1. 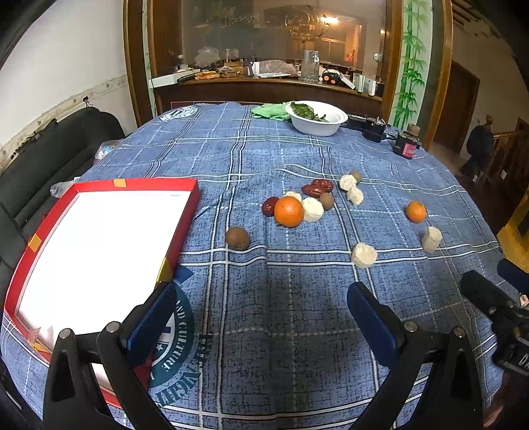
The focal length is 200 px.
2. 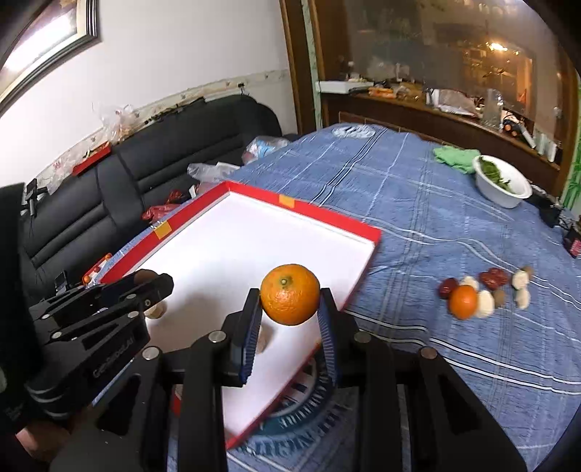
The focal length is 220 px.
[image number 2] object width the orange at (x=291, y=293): 1.2 inches.
